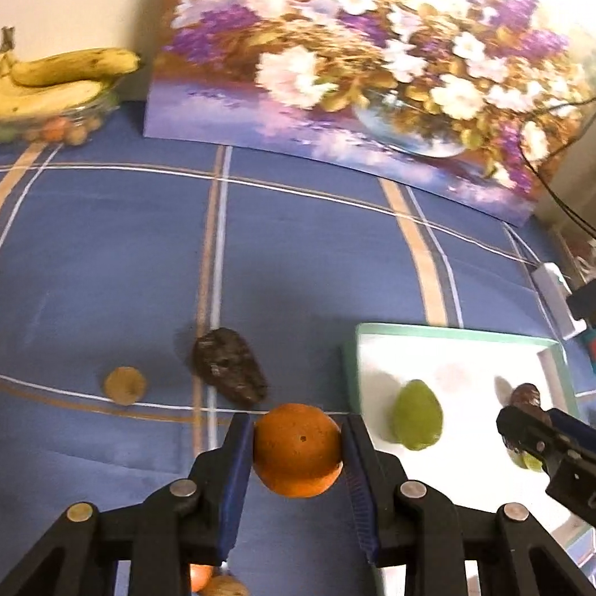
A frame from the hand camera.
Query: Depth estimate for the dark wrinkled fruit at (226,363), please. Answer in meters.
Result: It's 0.210 m away.
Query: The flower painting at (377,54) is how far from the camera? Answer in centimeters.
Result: 28.3 cm.
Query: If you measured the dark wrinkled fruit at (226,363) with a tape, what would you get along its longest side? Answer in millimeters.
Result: I'd say 53 mm.
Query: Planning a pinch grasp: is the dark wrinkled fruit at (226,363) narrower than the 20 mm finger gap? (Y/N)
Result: N
